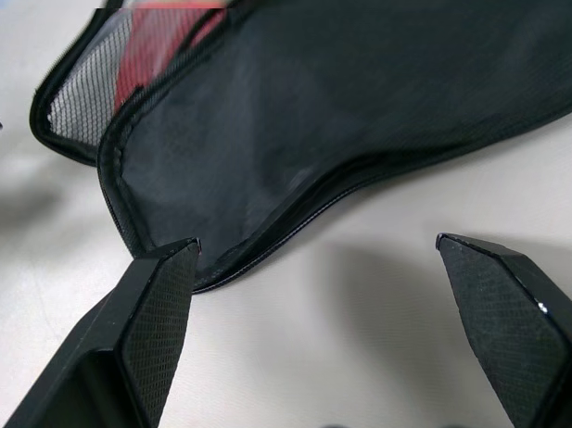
Question: what is distance of the spot at pixel (401, 161) to the camera
Answer: 0.129 metres.

Question: What's the camera depth reading for the spot at pixel (68, 165)?
Answer: 0.240 metres.

Question: Compute the depth of the spot at pixel (239, 176) in camera coordinates.
Answer: 0.160 metres.

